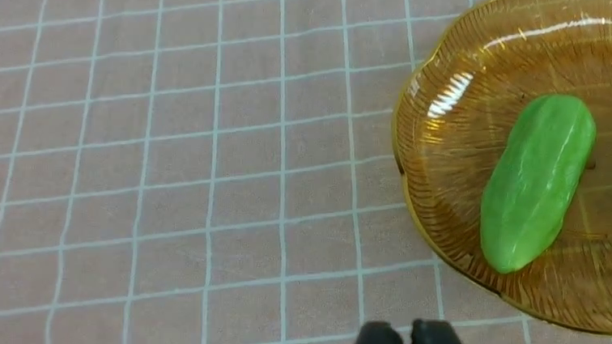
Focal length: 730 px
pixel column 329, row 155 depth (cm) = 49.5
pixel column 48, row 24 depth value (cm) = 60.4
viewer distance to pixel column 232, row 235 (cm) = 47.7
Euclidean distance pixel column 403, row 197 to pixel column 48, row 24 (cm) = 32.4
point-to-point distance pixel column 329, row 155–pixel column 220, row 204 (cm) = 7.9
